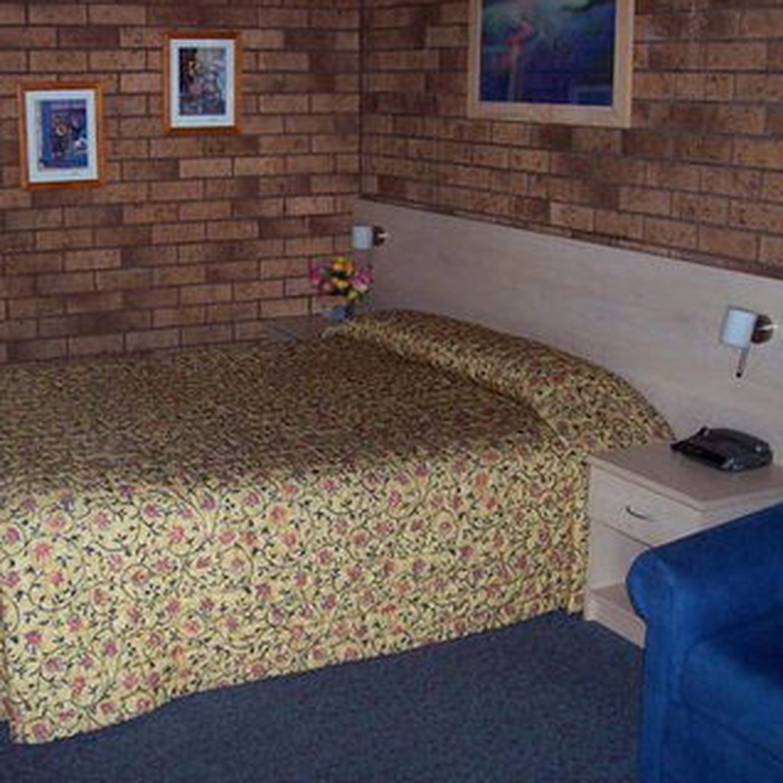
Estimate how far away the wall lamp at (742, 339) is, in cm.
335.8
